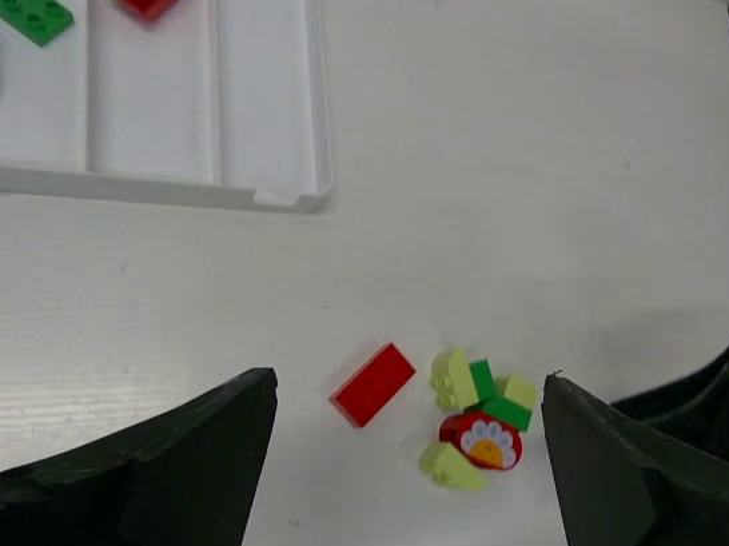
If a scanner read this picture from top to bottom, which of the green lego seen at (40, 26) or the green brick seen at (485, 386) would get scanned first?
The green lego.

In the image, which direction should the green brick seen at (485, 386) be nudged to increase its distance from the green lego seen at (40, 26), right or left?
Right.

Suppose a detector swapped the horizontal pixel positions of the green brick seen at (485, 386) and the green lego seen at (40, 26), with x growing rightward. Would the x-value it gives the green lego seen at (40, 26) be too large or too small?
Too large.

